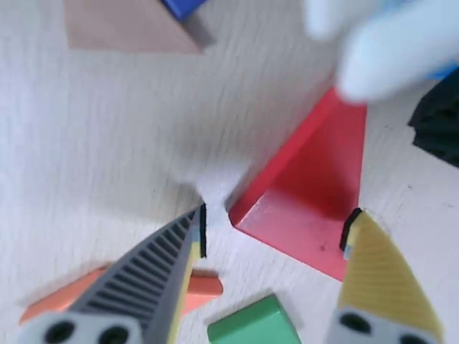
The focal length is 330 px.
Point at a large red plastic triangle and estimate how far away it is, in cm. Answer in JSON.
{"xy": [295, 207], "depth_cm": 11.7}
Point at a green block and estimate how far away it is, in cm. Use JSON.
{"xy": [262, 322], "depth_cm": 13.4}
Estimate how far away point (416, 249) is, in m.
0.14
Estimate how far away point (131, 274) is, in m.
0.09
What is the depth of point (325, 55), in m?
0.10
